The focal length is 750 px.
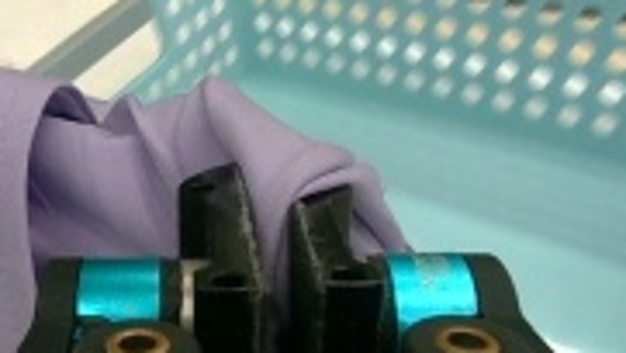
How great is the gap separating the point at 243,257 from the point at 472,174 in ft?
0.929

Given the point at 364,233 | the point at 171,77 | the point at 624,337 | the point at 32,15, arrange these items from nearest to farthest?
the point at 364,233 < the point at 624,337 < the point at 171,77 < the point at 32,15

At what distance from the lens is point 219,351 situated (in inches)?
3.38

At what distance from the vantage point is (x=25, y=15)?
557 mm

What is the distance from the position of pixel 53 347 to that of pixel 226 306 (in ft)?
0.066

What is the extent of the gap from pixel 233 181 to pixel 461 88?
28.5 cm

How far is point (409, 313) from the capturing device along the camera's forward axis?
0.300ft

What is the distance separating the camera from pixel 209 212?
0.101 meters

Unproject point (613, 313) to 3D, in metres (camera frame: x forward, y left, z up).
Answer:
(0.301, -0.113, -0.053)

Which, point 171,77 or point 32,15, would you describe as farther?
point 32,15

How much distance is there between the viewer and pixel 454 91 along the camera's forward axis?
1.240ft

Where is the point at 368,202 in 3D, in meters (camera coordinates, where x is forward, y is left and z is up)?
(0.112, -0.008, -0.004)

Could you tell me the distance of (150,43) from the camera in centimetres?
49.7

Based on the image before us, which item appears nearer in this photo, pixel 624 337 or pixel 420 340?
pixel 420 340

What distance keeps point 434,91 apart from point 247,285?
12.12 inches

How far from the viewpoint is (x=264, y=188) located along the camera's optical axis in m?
0.105

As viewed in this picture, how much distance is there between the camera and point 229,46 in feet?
1.380

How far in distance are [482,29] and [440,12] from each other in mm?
20

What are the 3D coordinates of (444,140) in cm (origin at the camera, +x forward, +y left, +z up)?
(38.3, -6.2, 1.6)

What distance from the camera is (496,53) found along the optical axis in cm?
35.7

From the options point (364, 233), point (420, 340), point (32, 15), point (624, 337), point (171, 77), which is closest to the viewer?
point (420, 340)

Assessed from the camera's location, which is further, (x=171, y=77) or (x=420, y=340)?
(x=171, y=77)
